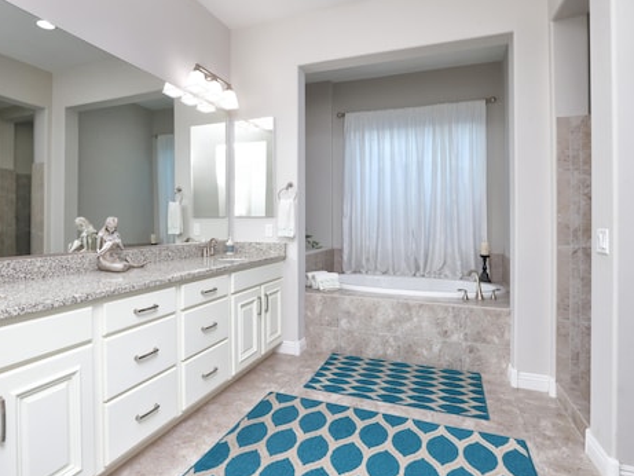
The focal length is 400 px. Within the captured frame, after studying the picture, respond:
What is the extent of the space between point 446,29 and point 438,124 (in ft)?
5.11

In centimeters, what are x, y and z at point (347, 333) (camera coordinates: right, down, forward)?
(23, 76, 332)

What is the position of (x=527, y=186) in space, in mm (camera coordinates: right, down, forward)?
(1328, -336, 2744)

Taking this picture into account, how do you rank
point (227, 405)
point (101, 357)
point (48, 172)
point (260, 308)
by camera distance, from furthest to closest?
1. point (260, 308)
2. point (227, 405)
3. point (48, 172)
4. point (101, 357)

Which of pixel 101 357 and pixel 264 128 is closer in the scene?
pixel 101 357

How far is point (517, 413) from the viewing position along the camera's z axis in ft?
8.07

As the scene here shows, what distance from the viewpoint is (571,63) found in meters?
2.58

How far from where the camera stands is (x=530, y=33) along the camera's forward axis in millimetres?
2708

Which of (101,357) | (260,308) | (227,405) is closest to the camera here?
(101,357)

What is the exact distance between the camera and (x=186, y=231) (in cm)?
288

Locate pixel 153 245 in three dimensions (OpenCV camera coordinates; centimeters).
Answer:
(-108, 5, 255)

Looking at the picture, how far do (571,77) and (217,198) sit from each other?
2.49m

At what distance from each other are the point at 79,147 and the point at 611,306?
260 cm

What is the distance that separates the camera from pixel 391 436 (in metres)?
2.10

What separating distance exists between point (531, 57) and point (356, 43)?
115cm

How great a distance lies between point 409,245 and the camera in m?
4.47

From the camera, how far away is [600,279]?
1.92m

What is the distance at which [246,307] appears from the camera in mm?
2657

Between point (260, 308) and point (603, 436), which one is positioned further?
point (260, 308)

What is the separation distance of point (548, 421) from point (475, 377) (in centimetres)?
61

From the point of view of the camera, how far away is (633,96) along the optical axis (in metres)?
1.71

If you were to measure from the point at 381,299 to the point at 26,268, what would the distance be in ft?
7.83

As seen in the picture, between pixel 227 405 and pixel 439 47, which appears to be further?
pixel 439 47
